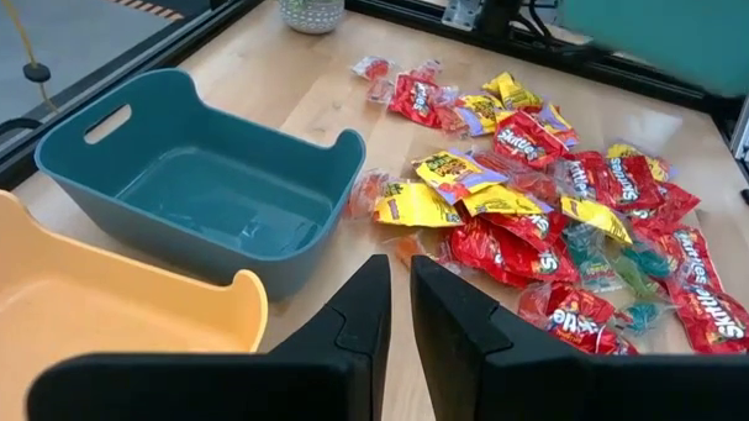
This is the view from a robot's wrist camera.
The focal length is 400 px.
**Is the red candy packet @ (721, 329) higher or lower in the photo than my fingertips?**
In the photo, the red candy packet @ (721, 329) appears lower than the fingertips.

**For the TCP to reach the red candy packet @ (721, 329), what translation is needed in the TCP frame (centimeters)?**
Roughly 27 cm right, 15 cm down and 17 cm forward.

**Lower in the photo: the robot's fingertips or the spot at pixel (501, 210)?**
The robot's fingertips are lower in the photo.

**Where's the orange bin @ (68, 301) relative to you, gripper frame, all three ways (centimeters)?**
Travel 22 cm left, 10 cm down and 13 cm forward.

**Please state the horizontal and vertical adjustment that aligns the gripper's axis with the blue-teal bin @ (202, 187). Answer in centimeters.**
The in-plane displacement from the gripper axis to the blue-teal bin @ (202, 187) amounts to 16 cm left and 5 cm down.

